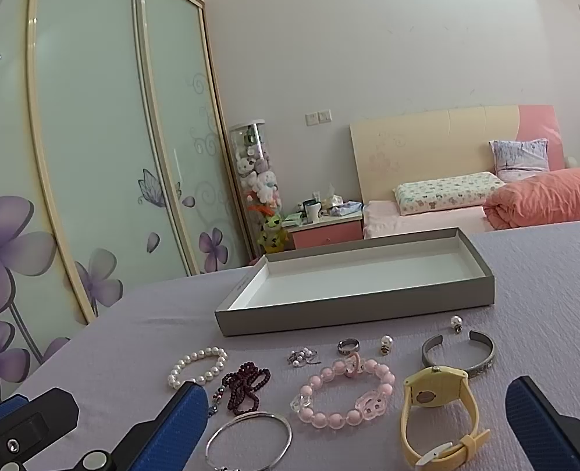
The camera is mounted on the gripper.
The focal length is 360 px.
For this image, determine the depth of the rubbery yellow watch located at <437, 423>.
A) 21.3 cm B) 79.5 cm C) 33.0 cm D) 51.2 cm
A
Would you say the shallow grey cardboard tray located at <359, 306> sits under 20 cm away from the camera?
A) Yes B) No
B
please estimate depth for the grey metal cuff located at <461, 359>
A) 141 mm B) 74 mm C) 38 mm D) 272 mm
D
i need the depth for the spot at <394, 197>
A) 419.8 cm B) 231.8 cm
B
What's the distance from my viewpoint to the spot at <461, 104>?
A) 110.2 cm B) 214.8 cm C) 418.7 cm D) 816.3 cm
B
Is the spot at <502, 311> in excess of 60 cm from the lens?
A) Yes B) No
B
